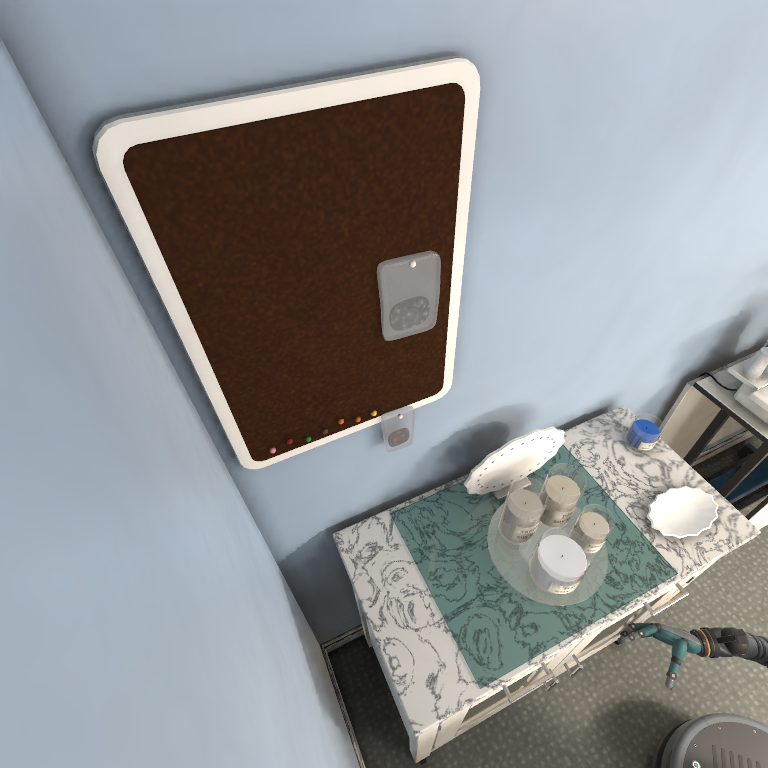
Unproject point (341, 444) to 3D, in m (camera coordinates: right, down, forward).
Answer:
(-0.084, 0.120, 0.940)

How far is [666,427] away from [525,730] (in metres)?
1.117

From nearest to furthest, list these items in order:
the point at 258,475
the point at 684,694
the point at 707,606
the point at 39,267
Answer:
the point at 39,267 < the point at 258,475 < the point at 684,694 < the point at 707,606

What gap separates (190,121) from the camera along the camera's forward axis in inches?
17.85

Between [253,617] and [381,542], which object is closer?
[253,617]

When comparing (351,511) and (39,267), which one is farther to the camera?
(351,511)

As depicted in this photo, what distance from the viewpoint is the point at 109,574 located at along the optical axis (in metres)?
0.219

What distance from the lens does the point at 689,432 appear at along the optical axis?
5.732ft

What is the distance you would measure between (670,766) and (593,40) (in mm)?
1779

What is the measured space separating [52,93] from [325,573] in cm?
119.8

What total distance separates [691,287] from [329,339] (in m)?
0.916

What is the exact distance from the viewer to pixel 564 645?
94.0cm

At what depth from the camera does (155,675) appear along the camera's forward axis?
0.228m

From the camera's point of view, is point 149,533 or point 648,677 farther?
point 648,677

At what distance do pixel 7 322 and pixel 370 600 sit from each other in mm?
951

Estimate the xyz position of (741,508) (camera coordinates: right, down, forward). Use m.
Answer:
(1.444, 0.503, 1.910)

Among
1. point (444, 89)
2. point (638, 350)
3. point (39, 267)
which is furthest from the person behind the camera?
point (638, 350)

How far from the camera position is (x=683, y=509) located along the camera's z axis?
111.7 cm

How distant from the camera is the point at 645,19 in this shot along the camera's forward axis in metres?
0.605

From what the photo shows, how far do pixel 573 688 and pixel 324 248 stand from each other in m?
1.778

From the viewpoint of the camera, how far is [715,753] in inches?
52.91

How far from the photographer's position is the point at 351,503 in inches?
43.85

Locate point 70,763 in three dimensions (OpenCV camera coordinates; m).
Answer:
(-0.096, 0.116, 0.144)
